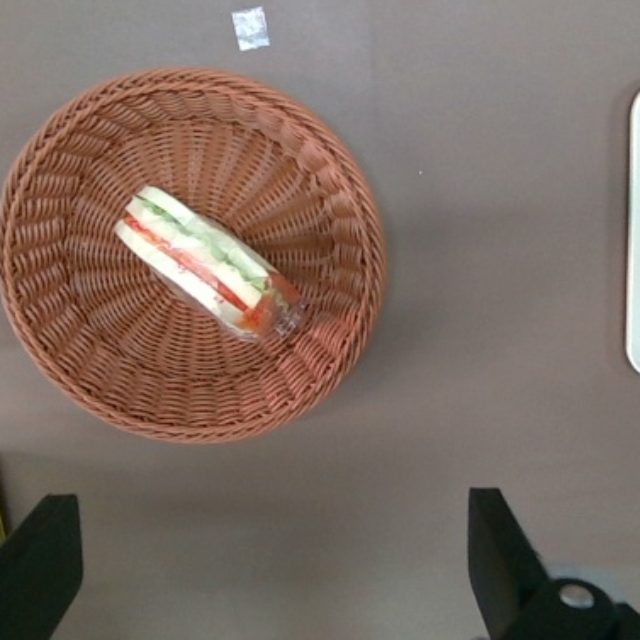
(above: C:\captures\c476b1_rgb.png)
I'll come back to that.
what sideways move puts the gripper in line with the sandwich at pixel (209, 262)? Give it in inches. The side offset from the fingertips to the sandwich at pixel (209, 262) works out to 2.4 in to the left.
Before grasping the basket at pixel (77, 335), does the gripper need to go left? yes
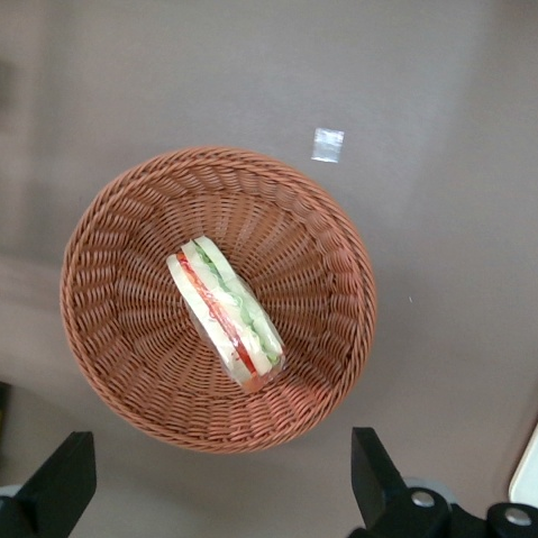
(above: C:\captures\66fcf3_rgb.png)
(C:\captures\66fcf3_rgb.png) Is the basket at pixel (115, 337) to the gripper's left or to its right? The basket at pixel (115, 337) is positioned to the gripper's left.
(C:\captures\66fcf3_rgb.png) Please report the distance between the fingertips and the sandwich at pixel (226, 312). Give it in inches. The distance separating the sandwich at pixel (226, 312) from the fingertips is 7.9 in.
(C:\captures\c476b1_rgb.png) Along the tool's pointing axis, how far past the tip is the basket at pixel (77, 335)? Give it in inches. The basket at pixel (77, 335) lies ahead of the gripper tips, along the gripper axis, by 14.7 in.
